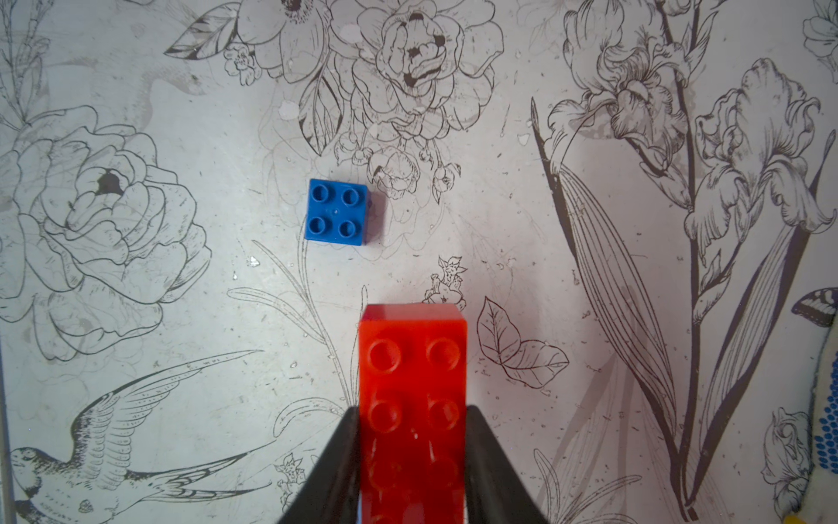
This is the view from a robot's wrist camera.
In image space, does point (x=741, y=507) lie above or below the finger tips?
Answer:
Below.
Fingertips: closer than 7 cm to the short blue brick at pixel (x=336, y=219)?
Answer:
No.
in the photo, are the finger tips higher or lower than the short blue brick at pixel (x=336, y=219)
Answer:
Lower.
